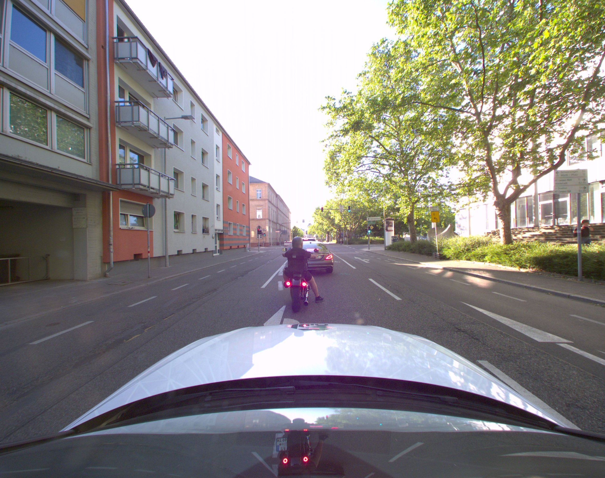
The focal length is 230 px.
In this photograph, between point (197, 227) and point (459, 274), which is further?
point (197, 227)

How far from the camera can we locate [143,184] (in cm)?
1016

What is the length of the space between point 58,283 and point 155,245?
4519mm

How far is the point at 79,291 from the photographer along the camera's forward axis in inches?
289

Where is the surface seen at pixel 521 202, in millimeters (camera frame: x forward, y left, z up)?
(26416, -25036, 4028)

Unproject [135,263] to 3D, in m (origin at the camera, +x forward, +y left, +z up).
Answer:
(11.20, 8.50, -1.24)

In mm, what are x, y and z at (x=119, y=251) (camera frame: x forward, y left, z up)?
(10081, 8359, -603)

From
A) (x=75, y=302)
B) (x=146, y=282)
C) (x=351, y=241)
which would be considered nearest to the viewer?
(x=75, y=302)

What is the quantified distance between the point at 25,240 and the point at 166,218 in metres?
5.28

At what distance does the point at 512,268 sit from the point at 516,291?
172 inches

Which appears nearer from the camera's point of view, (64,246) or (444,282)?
(444,282)

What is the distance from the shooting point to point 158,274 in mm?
10675

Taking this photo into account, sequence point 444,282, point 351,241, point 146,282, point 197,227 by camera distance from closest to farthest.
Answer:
point 444,282 < point 146,282 < point 197,227 < point 351,241

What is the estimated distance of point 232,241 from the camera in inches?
973

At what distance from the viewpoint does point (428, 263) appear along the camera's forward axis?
13.0m

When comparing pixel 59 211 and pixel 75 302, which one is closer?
pixel 75 302

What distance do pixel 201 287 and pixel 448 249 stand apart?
1408cm

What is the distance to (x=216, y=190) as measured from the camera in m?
21.0

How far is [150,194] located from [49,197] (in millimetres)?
3713

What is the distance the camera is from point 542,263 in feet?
28.3

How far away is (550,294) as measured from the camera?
20.2 feet

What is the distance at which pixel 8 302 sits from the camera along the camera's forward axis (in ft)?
19.6

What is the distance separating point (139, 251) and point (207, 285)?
580 cm
